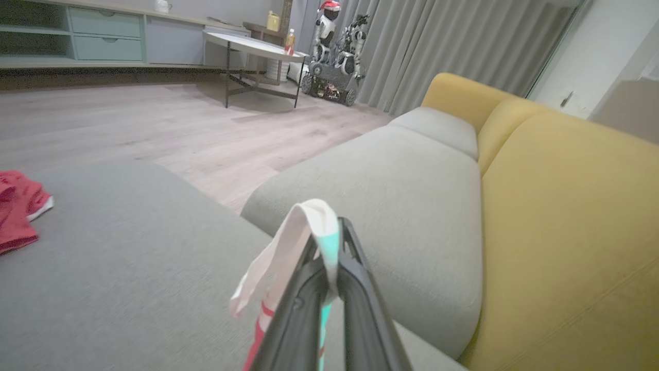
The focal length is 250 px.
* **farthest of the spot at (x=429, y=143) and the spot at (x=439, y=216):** the spot at (x=429, y=143)
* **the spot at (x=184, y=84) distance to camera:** 217 centimeters
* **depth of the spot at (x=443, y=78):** 237 centimeters
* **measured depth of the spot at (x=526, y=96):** 271 centimeters
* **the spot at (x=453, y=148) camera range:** 133 centimeters
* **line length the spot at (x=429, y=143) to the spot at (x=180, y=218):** 113 centimeters
